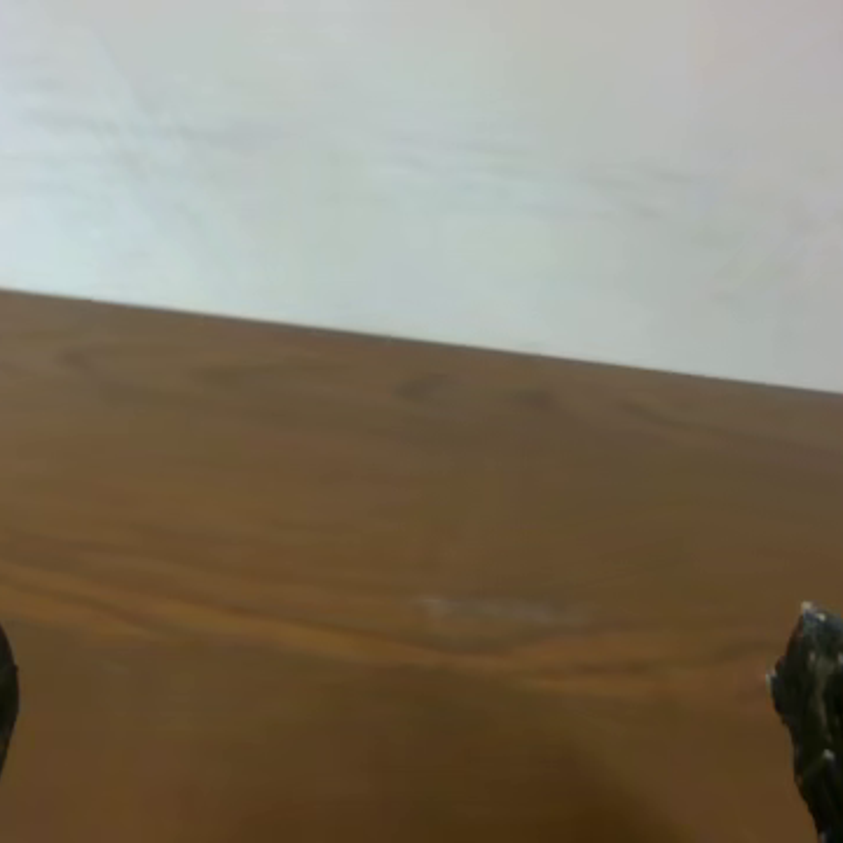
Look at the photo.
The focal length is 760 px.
Exercise: find the lateral displacement from the fingertips to the wooden side board at (394, 577). Give it in centimetres.
=> Right: 0.3 centimeters.
Tell me whether the jaws would still fall short of the wooden side board at (394, 577) once pushed 10 centimeters along their axis.
=> Yes.
